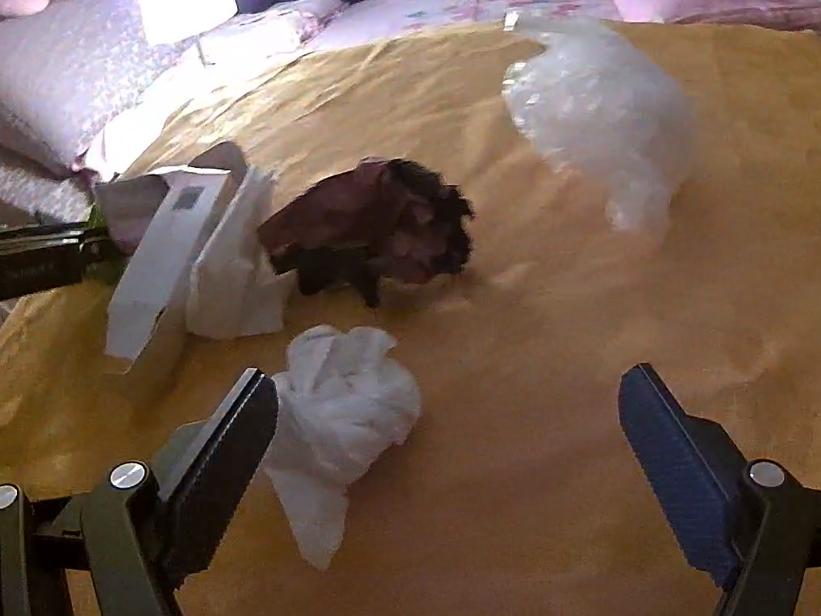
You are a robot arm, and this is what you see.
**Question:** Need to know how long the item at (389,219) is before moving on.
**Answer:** 76 millimeters

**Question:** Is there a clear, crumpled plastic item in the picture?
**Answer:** Yes, there is.

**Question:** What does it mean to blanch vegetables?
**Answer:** Boil them briefly, then cool them quickly.

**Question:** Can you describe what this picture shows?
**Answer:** A robot gripper is held over a yellow-orange cloth with a white carton, a crumpled white item, a dark reddish crumpled item and some clear plastic lying on it.

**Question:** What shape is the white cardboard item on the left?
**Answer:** It is long and boxy, with flat sides and open flaps.

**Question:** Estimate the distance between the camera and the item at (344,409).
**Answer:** 124 millimeters

